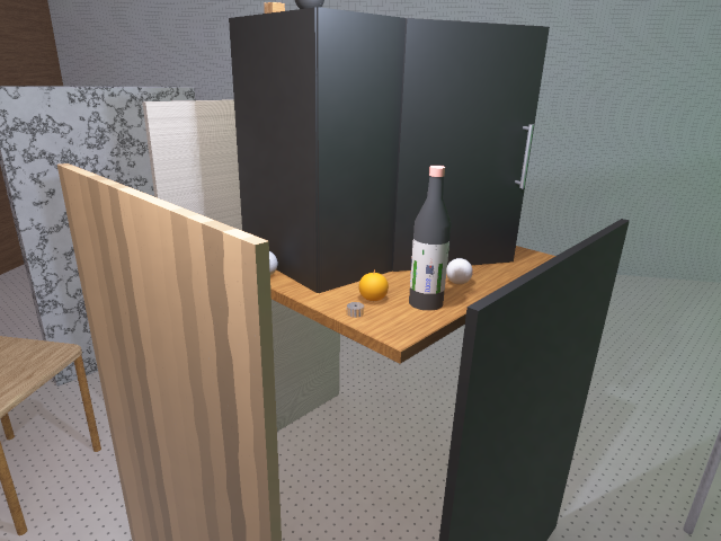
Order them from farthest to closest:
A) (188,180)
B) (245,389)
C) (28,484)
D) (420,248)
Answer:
(28,484) > (188,180) > (420,248) > (245,389)

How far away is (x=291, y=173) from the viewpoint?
1.101 metres

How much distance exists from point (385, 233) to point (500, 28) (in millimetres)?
527

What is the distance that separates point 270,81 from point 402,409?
159.4 centimetres

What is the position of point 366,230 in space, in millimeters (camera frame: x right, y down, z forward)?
(15, -94, 1166)

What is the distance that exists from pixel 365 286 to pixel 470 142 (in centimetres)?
44.1

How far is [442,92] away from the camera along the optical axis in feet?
3.681

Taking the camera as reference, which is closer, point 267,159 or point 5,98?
point 267,159

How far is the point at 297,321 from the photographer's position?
1.978 meters

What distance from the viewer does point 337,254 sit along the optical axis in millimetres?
1129

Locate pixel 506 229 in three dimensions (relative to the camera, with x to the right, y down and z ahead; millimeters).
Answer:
(385, -109, 1304)

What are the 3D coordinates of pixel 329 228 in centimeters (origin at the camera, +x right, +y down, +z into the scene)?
(-6.8, -9.3, 109.1)

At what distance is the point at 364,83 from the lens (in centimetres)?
103.3

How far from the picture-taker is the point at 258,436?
0.701m

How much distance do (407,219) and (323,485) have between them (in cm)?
111.6

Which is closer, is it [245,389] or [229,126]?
[245,389]

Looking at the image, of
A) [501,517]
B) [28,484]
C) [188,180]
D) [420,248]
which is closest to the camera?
[420,248]

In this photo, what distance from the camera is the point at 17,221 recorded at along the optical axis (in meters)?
2.017

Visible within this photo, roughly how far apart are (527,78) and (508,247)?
1.389 feet

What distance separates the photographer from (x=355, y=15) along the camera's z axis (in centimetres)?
96.9

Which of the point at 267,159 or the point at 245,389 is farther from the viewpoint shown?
the point at 267,159

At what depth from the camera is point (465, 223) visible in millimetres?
1265

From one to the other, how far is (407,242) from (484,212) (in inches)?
8.63
